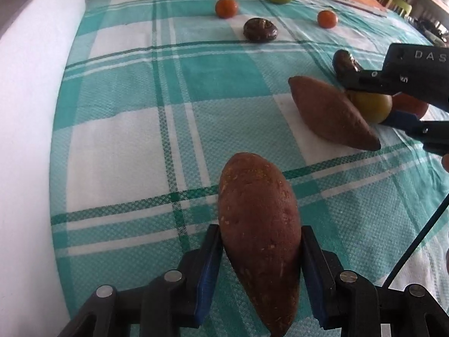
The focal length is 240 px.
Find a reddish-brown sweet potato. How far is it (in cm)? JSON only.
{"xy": [257, 242], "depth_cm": 9.9}
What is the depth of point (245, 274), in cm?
9.9
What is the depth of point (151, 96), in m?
0.179
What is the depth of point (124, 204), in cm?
13.2
